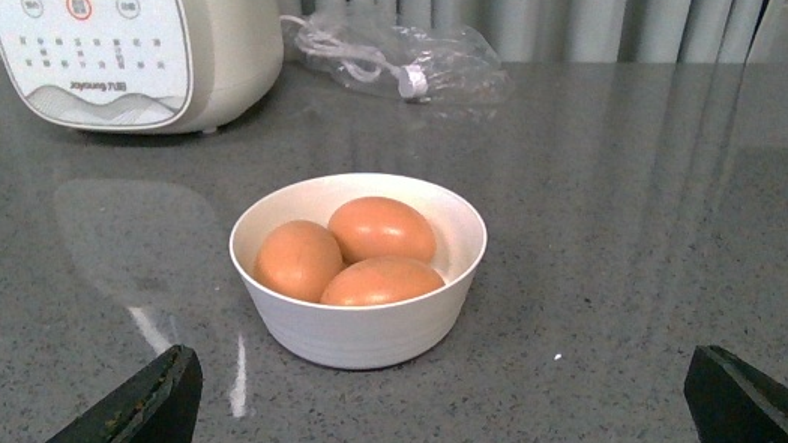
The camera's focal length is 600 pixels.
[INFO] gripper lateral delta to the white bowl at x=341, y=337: left by 26mm
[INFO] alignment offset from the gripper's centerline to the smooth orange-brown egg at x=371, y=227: left by 15mm and down by 79mm
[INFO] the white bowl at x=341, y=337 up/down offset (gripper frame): down by 89mm
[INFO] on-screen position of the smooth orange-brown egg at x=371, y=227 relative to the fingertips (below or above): above
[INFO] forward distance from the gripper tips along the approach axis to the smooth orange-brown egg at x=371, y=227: 182mm
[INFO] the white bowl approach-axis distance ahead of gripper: 111mm
